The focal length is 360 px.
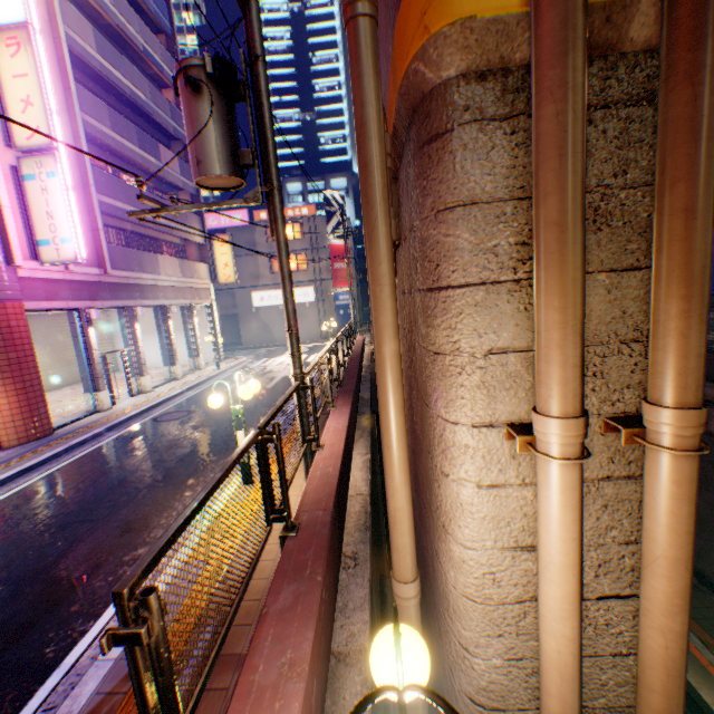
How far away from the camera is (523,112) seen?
178 centimetres

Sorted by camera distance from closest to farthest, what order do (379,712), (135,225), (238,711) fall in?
(238,711) < (379,712) < (135,225)

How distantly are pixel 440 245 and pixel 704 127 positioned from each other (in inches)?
44.3

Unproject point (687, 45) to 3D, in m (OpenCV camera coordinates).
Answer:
(1.30, -1.23, 1.41)

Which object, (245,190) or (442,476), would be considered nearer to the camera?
(442,476)

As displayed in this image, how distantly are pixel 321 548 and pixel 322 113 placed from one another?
68.6m

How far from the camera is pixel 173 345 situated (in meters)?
20.1

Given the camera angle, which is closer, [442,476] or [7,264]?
[442,476]

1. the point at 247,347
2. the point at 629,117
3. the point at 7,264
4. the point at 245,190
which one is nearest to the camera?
the point at 629,117

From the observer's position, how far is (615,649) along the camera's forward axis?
2.25 m

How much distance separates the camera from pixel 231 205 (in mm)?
5785

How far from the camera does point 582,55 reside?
142 cm

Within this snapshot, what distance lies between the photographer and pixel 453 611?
8.00 feet

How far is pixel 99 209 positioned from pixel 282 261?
1382 cm

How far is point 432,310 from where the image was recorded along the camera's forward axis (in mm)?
2162

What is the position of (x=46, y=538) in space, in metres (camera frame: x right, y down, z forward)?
(-5.70, 3.33, 6.55)

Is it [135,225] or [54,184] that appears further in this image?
[135,225]

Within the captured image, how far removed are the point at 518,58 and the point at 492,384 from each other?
1.62 m

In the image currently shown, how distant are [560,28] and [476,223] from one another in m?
0.77

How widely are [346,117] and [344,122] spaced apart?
2.46ft

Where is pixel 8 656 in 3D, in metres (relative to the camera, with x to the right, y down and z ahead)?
(-4.14, 3.55, 4.23)

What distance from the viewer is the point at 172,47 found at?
898 inches

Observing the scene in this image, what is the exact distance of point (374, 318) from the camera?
2.42m
